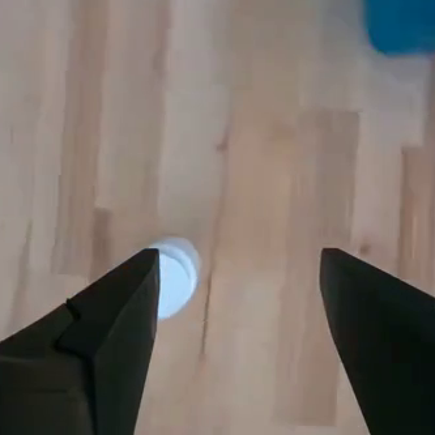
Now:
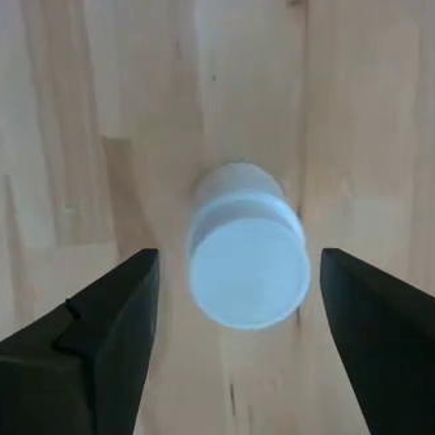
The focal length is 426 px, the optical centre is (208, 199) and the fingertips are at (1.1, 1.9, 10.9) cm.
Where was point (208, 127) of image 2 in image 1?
[160, 212]
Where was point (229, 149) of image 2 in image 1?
[171, 227]
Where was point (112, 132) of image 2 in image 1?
[102, 205]
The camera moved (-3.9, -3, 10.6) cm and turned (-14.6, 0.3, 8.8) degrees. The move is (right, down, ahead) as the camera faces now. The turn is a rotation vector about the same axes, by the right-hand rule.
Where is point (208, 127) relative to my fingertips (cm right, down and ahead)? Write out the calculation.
Same point in image 1: (160, 212)
Lens distortion: small
With the camera's turn undone = (160, 212) rotated by (14.6, -0.3, -8.8) degrees = (151, 110)
Shift in x = 151 - 208 = -57 px
Pixels from centre = 151 - 208 = -57 px
Depth = (focal length × move right - pixels from centre × move ahead) / shift = (426 × (-3.9) - (-57) × 10.6) / (-57) = (-1661.4 - (-604.2)) / (-57) = -1057.2 / (-57) = 18.5 cm
Right of the camera = (x - centre x) × depth / focal length = (208 - 208) × 18.5 / 426 = 0.0 cm
Down from the camera = (y - centre y) × depth / focal length = (127 - 199) × 18.5 / 426 = -3.1 cm
From the fingertips = (right, down, depth) - fingertips = (0.0, -3.1, 18.5) - (1.1, 1.9, 10.9) = (-1.1, -5.0, 7.6) cm
Would the fingertips close on that exact spot? no
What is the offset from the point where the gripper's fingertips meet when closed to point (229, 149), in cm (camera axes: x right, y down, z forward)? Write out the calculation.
Same point in image 1: (171, 227)
Lens distortion: small
With the camera's turn undone = (171, 227) rotated by (14.6, -0.3, -8.8) degrees = (165, 124)
Shift in x = 165 - 229 = -64 px
Pixels from centre = 165 - 208 = -43 px
Depth = (focal length × move right - pixels from centre × move ahead) / shift = (426 × (-3.9) - (-43) × 10.6) / (-64) = (-1661.4 - (-455.8)) / (-64) = -1205.6 / (-64) = 18.8 cm
Right of the camera = (x - centre x) × depth / focal length = (229 - 208) × 18.8 / 426 = 0.9 cm
Down from the camera = (y - centre y) × depth / focal length = (149 - 199) × 18.8 / 426 = -2.2 cm
From the fingertips = (right, down, depth) - fingertips = (0.9, -2.2, 18.8) - (1.1, 1.9, 10.9) = (-0.2, -4.1, 7.9) cm
Would the fingertips close on that exact spot? no
